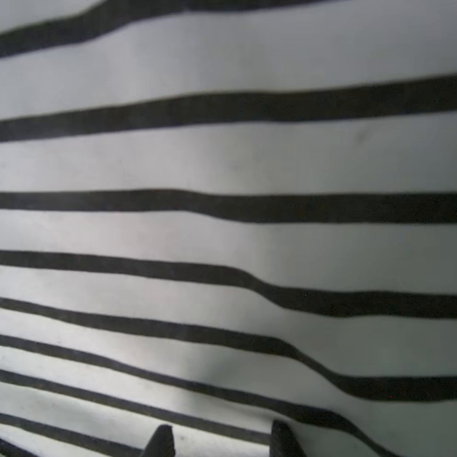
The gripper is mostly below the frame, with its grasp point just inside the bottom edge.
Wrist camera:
Do you know how far the fingertips are from the striped cloth at pixel <216, 217>?
[A] 12.7cm
[B] 6.7cm
B

